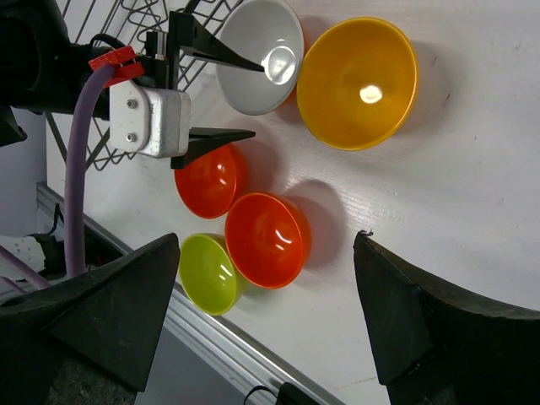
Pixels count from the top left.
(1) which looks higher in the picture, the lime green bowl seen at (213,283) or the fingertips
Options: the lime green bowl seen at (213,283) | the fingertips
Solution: the fingertips
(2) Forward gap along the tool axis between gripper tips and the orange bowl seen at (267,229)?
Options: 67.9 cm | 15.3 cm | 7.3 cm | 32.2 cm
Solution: 15.3 cm
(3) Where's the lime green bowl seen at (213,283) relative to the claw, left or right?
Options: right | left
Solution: left
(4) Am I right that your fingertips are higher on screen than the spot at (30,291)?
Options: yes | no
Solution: yes
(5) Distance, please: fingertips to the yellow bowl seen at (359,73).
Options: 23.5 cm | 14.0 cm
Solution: 23.5 cm
